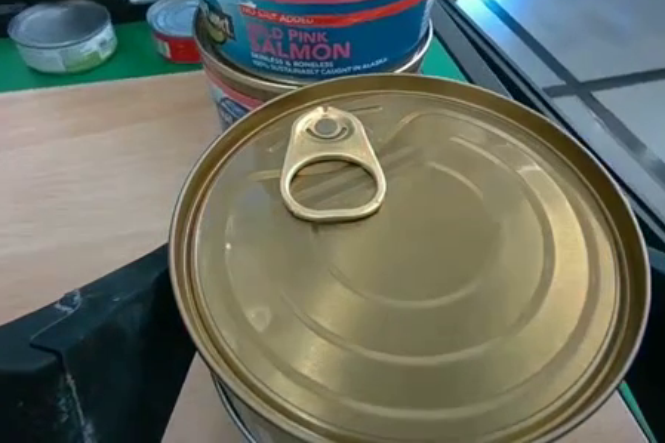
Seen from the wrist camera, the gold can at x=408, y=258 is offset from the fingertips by 0.003 m to the left.
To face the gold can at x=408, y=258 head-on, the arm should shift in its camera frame up.
